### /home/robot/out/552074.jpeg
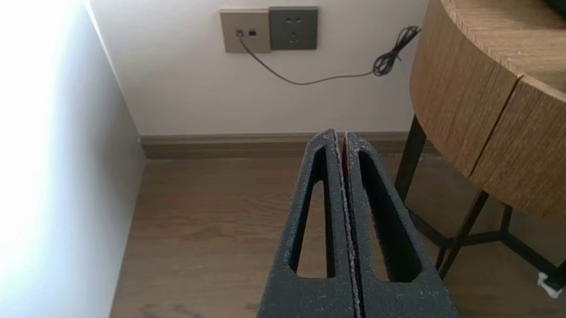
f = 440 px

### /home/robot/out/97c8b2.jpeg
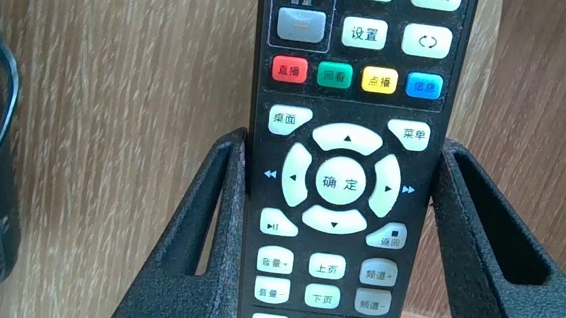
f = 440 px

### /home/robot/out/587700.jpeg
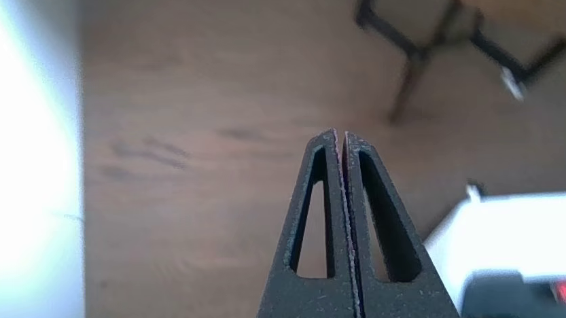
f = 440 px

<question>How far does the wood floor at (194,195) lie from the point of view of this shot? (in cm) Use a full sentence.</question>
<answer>The wood floor at (194,195) appears at a camera distance of 86 centimetres.</answer>
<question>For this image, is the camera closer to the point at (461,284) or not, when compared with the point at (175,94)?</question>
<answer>yes</answer>
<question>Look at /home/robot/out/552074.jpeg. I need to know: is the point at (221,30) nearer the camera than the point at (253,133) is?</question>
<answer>yes</answer>
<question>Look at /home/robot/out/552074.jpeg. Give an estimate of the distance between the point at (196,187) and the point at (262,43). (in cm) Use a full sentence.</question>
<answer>In the real scene, the point at (196,187) and the point at (262,43) are separated by 38 centimetres, point to point.</answer>
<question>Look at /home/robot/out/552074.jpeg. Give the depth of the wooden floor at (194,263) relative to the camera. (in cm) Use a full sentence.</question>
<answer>Measured from the camera, the wooden floor at (194,263) is 90 centimetres away.</answer>
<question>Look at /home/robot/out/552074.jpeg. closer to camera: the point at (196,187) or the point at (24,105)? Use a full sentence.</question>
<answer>Depth-wise, of the point at (196,187) and the point at (24,105), the nearer is the point at (24,105).</answer>
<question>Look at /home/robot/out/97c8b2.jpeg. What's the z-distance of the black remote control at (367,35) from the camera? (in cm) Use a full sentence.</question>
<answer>The depth of the black remote control at (367,35) is 10 centimetres.</answer>
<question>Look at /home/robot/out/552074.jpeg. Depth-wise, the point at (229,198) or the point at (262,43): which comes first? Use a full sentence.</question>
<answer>Out of the point at (229,198) and the point at (262,43), closest to the camera is the point at (262,43).</answer>
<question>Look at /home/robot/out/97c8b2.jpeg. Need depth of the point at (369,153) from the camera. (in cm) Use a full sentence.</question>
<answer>From where the picture was taken, the point at (369,153) is about 11 centimetres away.</answer>
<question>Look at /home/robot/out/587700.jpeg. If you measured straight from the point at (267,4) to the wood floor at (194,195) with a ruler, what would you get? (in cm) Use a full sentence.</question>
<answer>Between the point at (267,4) and the wood floor at (194,195), the distance is 42 centimetres.</answer>
